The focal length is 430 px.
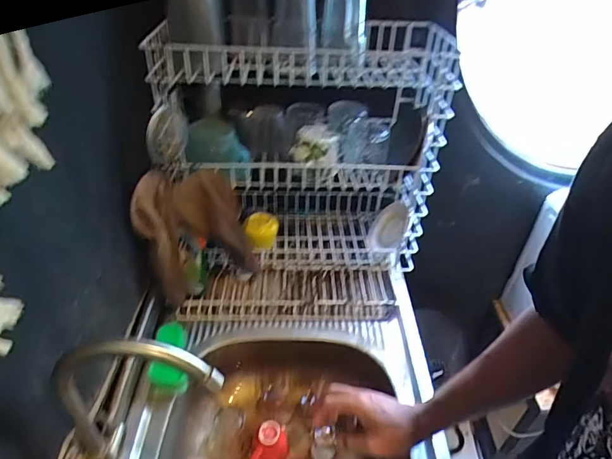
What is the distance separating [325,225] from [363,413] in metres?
0.532

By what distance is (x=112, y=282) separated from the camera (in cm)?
60.6

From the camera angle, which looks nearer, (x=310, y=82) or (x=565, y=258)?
(x=565, y=258)

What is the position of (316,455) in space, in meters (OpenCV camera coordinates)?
(0.018, 0.386, 0.726)

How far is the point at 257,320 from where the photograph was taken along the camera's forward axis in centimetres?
79.9

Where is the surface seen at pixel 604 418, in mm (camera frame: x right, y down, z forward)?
(200, 126, 285)

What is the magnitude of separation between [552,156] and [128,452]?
1.554 m

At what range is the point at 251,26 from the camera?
65.0 cm

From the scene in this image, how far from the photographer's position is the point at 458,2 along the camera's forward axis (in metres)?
0.852

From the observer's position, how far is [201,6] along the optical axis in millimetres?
597

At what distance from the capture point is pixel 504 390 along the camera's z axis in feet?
1.564

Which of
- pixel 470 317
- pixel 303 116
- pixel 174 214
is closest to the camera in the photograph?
pixel 174 214

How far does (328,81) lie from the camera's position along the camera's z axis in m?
0.667

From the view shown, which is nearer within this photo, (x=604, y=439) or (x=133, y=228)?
(x=604, y=439)

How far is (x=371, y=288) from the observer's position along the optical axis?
876 mm

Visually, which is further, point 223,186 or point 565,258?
point 223,186

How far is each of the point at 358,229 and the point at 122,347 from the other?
2.392 ft

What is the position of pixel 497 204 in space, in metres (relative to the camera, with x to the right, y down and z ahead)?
(0.479, -0.063, 1.065)

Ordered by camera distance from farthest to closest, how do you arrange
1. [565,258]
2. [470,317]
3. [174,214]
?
[470,317] > [174,214] > [565,258]

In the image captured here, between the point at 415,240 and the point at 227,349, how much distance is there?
16.68 inches

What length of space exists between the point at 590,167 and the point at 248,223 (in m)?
0.667

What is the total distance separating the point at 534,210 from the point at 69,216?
1066 millimetres

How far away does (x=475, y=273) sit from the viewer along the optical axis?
47.40 inches
